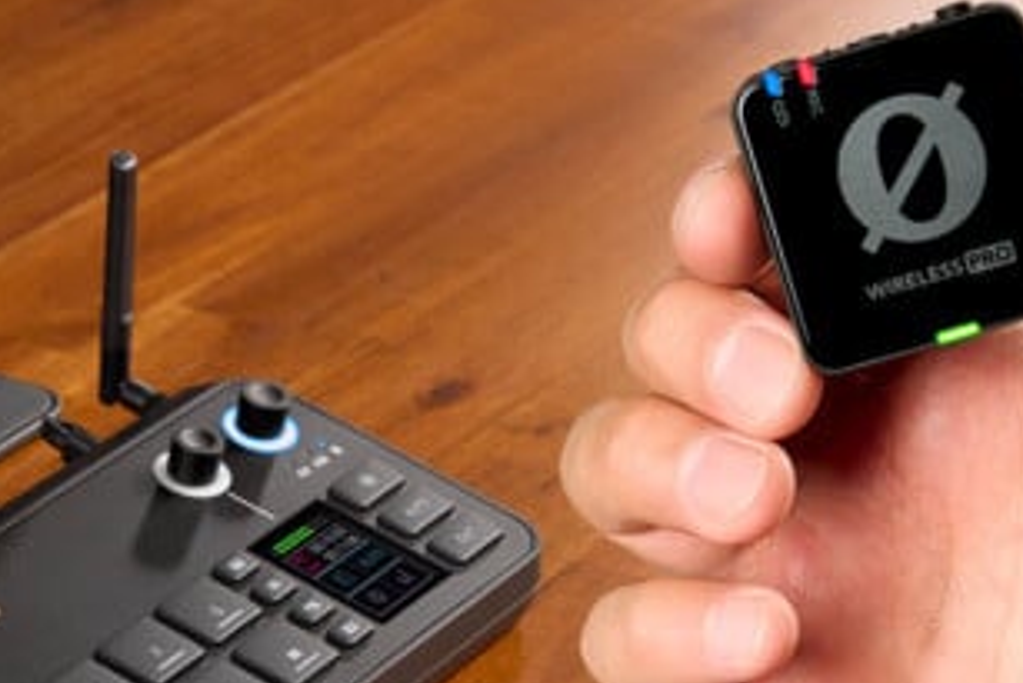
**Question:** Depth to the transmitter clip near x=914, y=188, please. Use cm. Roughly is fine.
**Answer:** 70 centimetres from the camera.

